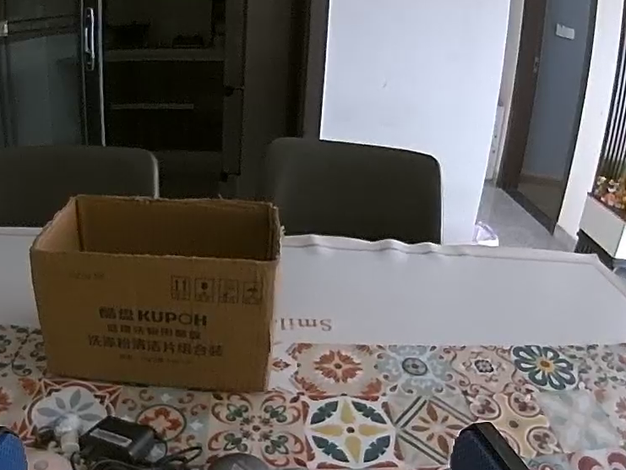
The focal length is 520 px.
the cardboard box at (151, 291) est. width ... 9.0 inches
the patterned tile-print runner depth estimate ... 19.2 inches
